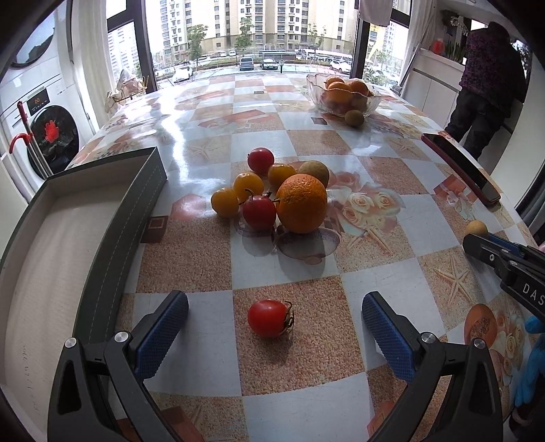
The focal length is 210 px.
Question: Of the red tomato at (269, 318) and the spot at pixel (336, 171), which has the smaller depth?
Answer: red tomato at (269, 318)

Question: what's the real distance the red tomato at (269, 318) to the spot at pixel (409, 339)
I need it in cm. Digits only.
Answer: 6.4

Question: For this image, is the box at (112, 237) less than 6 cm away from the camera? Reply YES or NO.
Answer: NO

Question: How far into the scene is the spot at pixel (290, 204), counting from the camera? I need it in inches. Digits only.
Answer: 4.8

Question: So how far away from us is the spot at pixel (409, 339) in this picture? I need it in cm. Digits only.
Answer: 6.4

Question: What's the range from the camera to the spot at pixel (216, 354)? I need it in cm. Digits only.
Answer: 9.5

